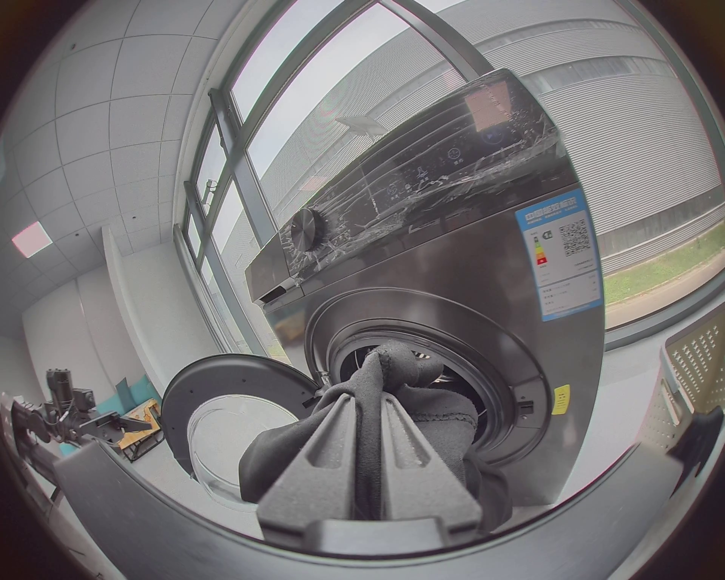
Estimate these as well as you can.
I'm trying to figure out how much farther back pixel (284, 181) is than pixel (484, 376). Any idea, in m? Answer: 0.949 m.
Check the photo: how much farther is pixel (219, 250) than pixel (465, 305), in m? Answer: 2.011 m.
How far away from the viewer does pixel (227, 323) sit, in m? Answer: 3.041 m.
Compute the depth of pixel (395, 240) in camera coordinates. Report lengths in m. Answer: 0.203 m.
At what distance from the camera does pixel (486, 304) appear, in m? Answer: 0.178 m.
